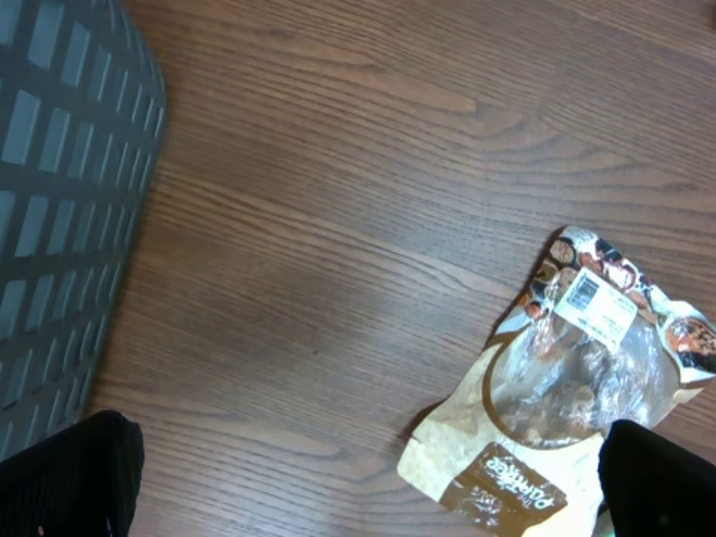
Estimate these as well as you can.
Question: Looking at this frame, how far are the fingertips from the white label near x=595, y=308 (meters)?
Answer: 0.302m

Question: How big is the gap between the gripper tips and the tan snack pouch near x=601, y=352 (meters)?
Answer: 0.302m

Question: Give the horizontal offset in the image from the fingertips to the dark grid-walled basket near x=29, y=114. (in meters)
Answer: 0.128m to the left

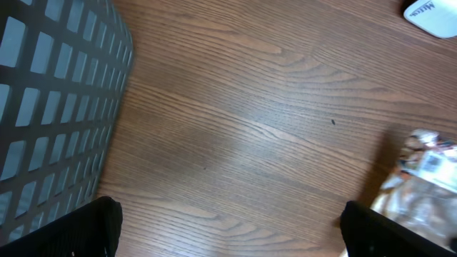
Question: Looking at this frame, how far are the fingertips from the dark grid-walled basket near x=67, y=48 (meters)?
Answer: 0.179m

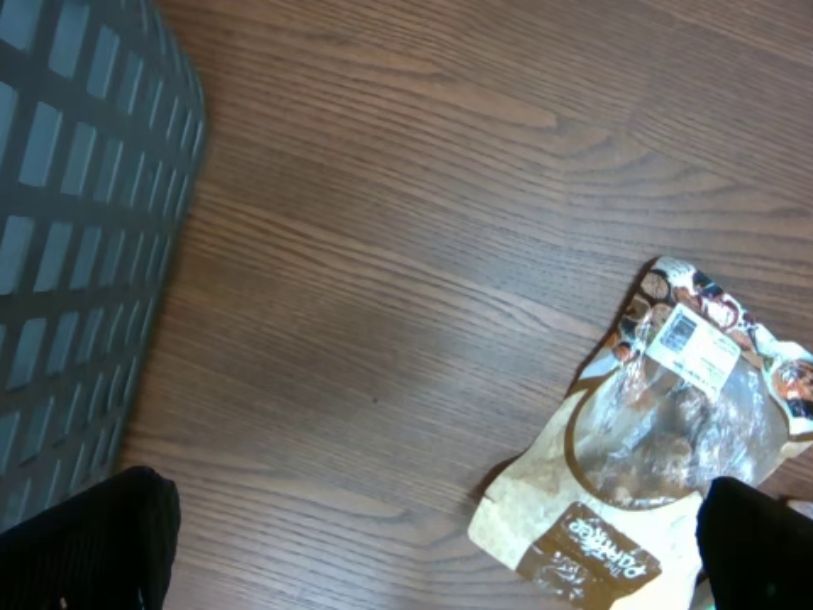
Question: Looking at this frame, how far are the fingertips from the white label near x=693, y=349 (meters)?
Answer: 0.299m

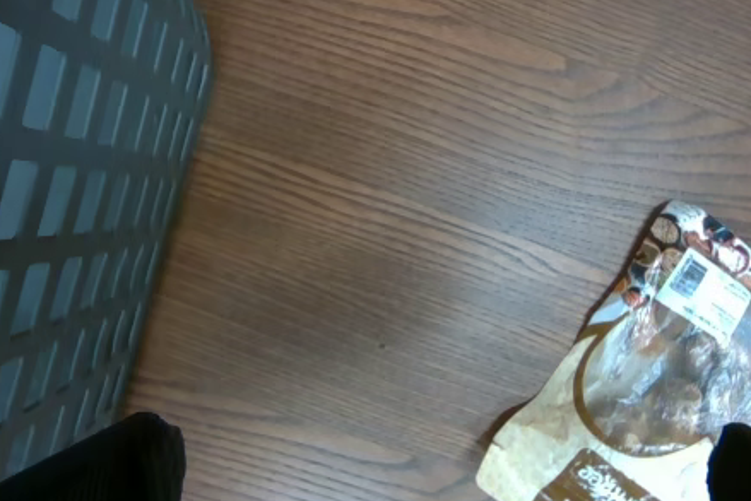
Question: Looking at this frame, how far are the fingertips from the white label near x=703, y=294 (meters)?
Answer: 0.299m

